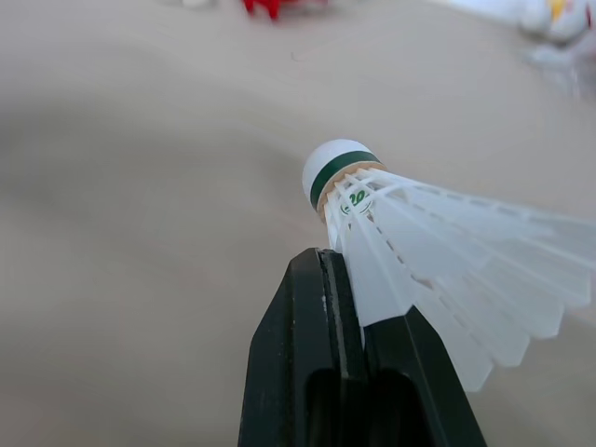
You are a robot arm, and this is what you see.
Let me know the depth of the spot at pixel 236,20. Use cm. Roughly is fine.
32 centimetres
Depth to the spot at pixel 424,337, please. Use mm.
62 millimetres
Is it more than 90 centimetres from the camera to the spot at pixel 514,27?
no
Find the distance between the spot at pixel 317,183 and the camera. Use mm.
114 millimetres
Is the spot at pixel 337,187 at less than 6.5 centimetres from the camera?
no
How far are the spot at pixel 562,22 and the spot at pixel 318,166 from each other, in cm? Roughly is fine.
41 centimetres
